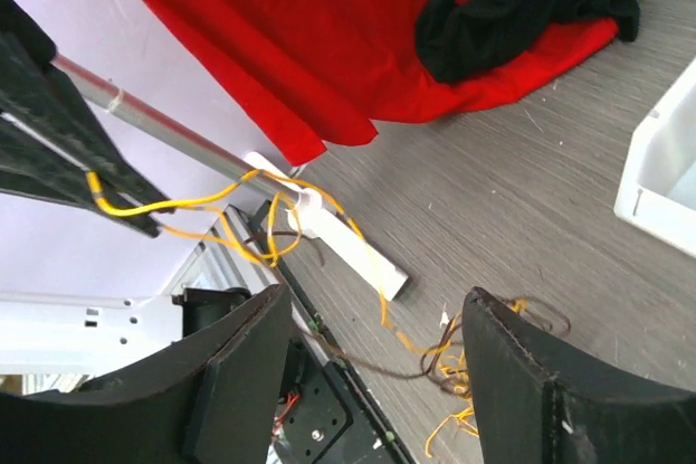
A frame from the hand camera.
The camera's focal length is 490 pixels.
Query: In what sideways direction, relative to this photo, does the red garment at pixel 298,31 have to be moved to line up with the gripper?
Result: right
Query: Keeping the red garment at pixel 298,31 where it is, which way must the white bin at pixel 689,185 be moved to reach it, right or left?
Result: left
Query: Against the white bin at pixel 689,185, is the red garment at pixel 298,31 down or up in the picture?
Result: up
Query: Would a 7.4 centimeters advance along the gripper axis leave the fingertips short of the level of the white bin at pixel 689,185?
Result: yes
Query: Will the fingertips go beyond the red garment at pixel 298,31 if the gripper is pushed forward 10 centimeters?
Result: no
